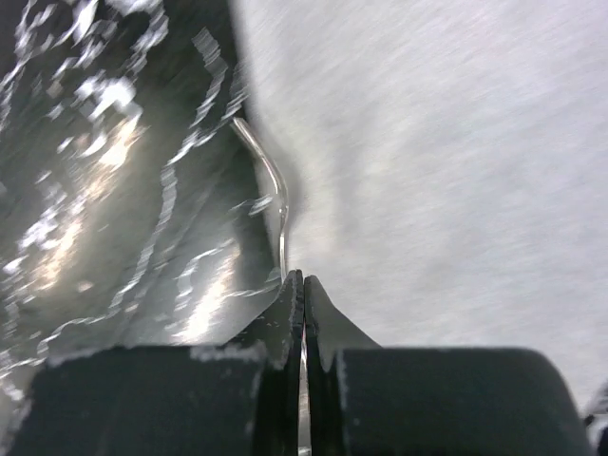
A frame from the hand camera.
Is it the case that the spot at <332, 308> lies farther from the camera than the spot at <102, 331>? no
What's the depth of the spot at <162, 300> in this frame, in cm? Approximately 20.8 centimetres.
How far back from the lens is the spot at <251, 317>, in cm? Its depth is about 21.5 centimetres.
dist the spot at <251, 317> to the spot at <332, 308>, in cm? Approximately 12.1 centimetres.
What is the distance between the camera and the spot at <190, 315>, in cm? It's 21.2 centimetres away.
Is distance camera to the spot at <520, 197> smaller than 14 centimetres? no
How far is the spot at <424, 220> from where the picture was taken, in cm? I'd say 21.3 centimetres.
